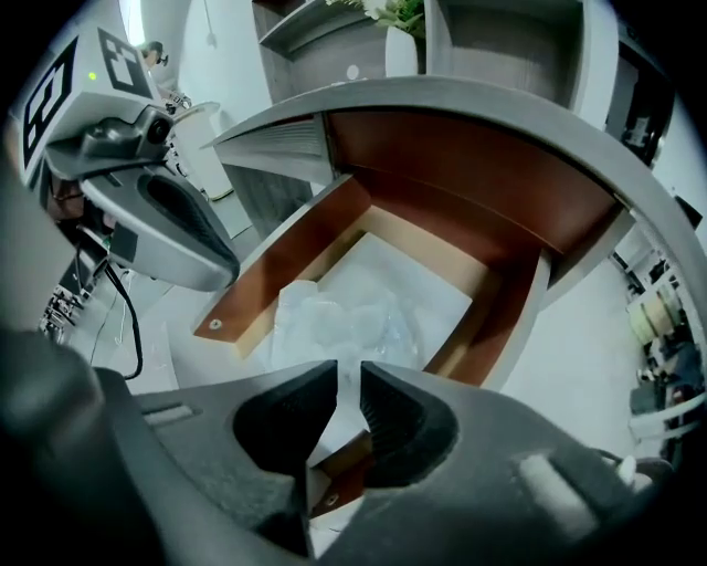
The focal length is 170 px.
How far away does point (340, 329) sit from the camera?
0.128 m

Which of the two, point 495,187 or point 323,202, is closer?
point 495,187

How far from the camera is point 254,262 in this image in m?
0.132

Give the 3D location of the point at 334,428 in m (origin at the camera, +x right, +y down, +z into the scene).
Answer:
(-0.013, 0.114, 0.104)

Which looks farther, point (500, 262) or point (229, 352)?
point (229, 352)

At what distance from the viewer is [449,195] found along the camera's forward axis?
0.115m

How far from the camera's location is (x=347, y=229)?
191 mm

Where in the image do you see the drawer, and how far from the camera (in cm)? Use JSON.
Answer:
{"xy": [276, 261], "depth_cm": 14.8}

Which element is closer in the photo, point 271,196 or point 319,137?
point 319,137

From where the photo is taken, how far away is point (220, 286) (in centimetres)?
8.9

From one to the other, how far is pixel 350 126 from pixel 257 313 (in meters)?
0.198

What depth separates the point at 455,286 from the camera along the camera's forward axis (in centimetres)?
13.6

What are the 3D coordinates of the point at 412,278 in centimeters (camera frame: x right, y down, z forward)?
(5.4, -0.3, 14.0)

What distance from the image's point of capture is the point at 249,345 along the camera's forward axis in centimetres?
16.0

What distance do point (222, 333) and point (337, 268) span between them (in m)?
0.138

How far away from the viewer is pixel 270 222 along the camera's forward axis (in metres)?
0.739

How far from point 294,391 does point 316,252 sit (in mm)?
141

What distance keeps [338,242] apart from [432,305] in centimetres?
11.8
